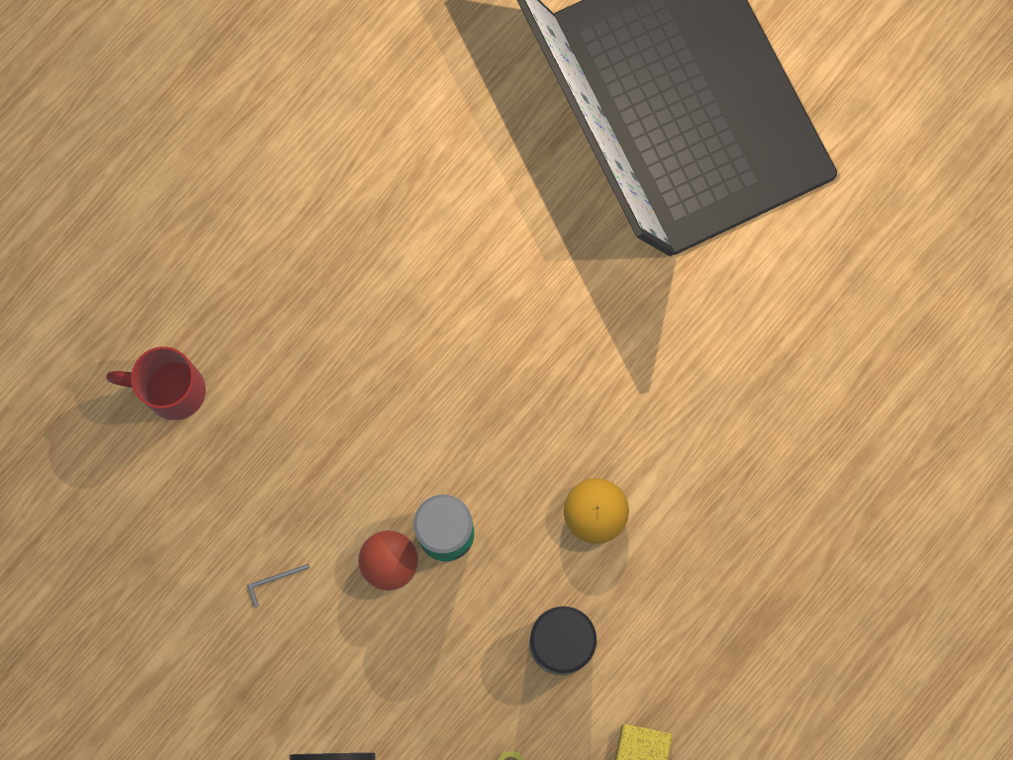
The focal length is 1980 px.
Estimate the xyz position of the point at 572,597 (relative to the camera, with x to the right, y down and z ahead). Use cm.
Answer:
(7.7, 25.4, 231.4)

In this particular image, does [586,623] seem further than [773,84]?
No

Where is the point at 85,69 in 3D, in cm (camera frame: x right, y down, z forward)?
(-51.5, -38.0, 242.4)

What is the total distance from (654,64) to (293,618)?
31.31 inches

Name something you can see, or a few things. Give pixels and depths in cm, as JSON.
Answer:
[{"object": "can", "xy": [562, 640], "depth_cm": 219.6}, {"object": "hex key", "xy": [272, 579], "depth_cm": 231.3}]

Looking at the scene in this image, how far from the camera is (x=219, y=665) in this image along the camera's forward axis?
7.549 ft

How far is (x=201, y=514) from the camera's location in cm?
233.1

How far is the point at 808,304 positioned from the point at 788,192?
0.450 ft

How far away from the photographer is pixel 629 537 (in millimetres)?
2325

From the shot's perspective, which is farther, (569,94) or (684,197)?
(684,197)

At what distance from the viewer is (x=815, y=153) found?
2.39m

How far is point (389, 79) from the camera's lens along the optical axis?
2422mm

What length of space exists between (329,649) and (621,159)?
666 mm

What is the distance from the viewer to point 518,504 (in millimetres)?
2332

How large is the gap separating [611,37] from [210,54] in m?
0.49

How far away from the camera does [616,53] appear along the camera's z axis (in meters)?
2.41

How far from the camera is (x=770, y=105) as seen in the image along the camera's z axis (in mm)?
2403

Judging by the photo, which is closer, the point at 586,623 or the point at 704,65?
the point at 586,623
